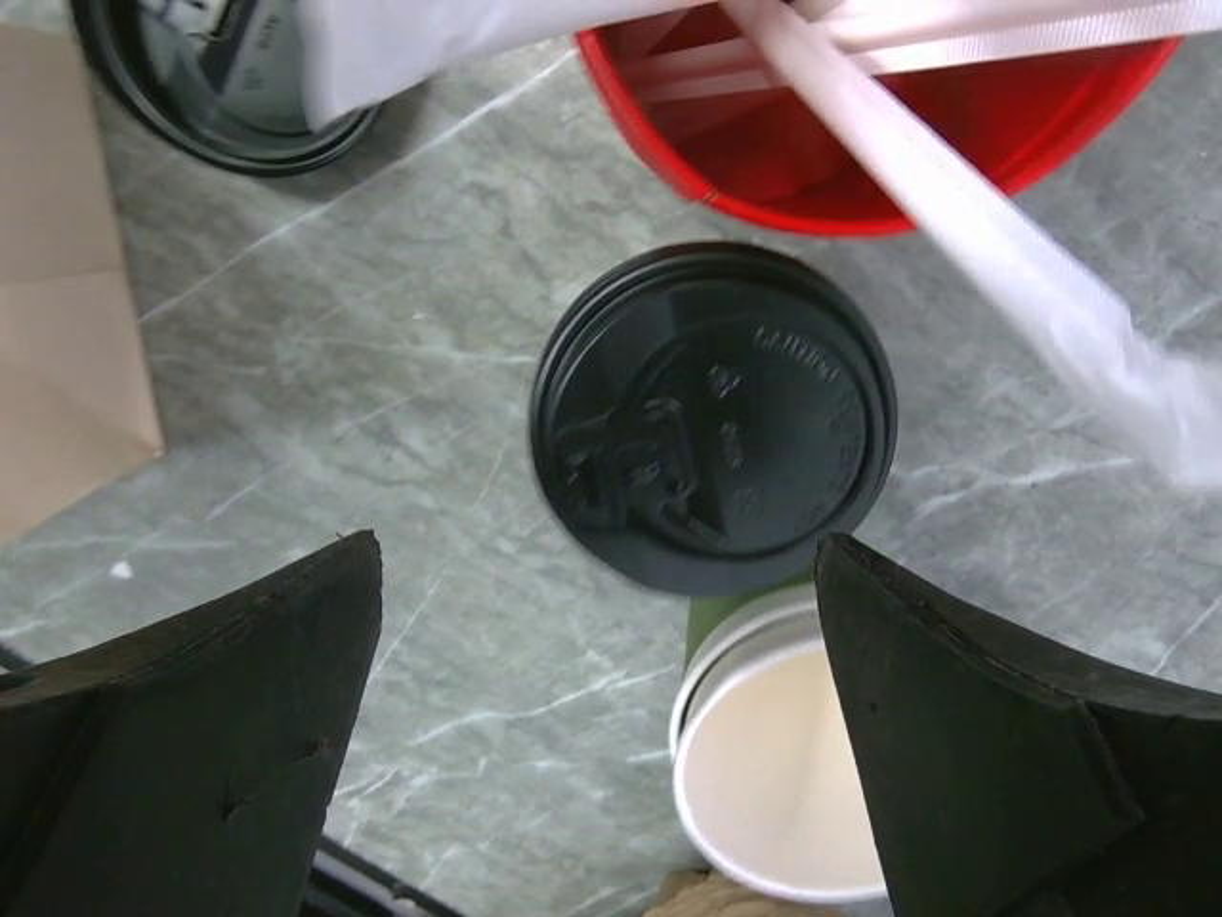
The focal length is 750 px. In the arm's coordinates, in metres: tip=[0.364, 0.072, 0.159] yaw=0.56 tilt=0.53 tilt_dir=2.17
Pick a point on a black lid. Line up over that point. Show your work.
Black lid: at (715, 400)
Spot straight below the gripper: (607, 491)
Error right in the picture ~ 0.025 m
Error up in the picture ~ 0.022 m
Picture right, in the arm's axes = (cos(yaw), sin(yaw)) = (cos(0.56), sin(0.56)) = (0.847, 0.531)
Picture up, in the arm's axes = (-sin(yaw), cos(yaw)) = (-0.531, 0.847)
Move = error right * picture right + error up * picture up = 0.025 * (0.847, 0.531) + 0.022 * (-0.531, 0.847) = (0.009, 0.032) m
Goal = tip + move = (0.364, 0.072) + (0.009, 0.032) = (0.373, 0.104) m
Distance to move = sqrt(0.009**2 + 0.032**2) = 0.033 m
Lined up already (within 0.02 m)? 0.033 >= 0.02, so no
